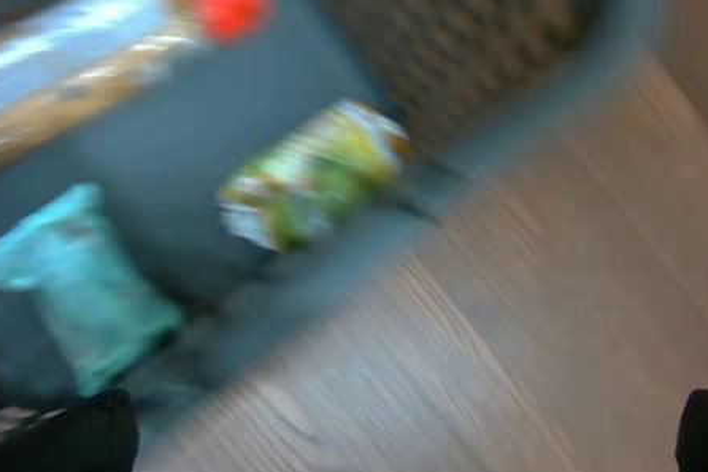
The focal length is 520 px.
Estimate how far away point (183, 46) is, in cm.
38.2
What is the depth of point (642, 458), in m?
0.502
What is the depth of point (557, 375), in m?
0.491
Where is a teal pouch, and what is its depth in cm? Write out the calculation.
Pixel: (56, 259)
Opposite edges: (26, 218), (133, 361)
Apparent size = √((133 - 26)² + (361 - 218)²) = 179 px
Physical size ≈ 12.2 cm
Depth = focal length × physical size / apparent size = 520 × 12.2 / 179 = 35.4 cm
